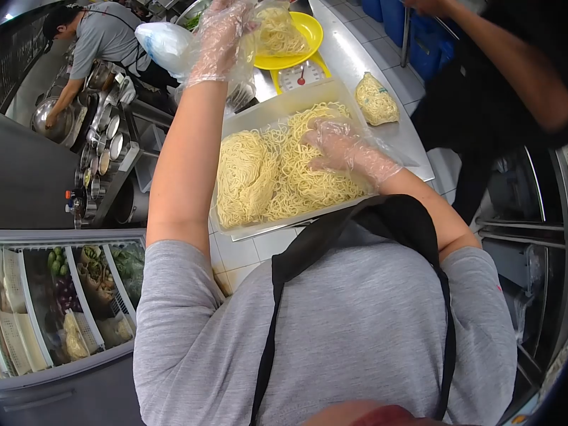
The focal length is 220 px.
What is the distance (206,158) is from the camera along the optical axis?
22.8cm

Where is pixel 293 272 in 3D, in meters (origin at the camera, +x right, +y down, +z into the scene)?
(0.009, 0.054, 0.194)

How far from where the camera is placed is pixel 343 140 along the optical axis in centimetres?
33.1

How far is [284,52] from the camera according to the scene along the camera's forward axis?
315mm

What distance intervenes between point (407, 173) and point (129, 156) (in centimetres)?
93.5

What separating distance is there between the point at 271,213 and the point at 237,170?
11.9 cm

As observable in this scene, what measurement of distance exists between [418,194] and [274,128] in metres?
0.356

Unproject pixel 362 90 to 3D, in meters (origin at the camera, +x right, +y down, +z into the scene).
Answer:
(0.164, -0.249, 0.374)

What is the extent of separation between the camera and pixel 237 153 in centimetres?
42.4

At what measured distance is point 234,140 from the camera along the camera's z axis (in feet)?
1.396

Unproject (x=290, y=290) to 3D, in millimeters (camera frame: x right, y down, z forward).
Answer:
(6, 70, 190)

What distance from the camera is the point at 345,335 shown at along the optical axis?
0.488 feet

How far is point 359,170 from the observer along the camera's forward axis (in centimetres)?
31.2

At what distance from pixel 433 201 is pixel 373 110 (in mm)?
218

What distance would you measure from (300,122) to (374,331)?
40.8cm

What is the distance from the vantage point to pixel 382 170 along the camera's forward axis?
28.7 cm

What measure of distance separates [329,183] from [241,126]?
0.256 meters

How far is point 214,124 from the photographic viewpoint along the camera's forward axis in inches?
8.98
